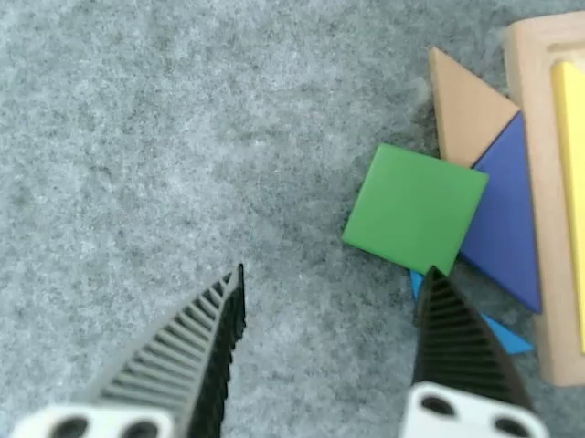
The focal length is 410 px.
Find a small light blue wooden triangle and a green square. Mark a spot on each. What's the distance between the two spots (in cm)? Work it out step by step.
Small light blue wooden triangle: pixel (515, 346), depth ≈ 13.6 cm
Green square: pixel (411, 216), depth ≈ 13.0 cm
Offset in the image plane ≈ 5.5 cm
Depth offset = 13.6 − 13.0 = 0.6 cm
Distance = √(offset in the image plane² + depth offset²) = √(5.5² + 0.6²) = 5.5 cm
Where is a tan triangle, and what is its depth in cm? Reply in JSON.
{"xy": [472, 111], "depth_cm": 13.5}
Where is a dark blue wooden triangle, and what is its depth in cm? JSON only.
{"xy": [498, 245], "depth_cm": 13.4}
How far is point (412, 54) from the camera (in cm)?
14.0
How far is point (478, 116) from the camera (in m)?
0.135
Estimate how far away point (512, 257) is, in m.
0.134
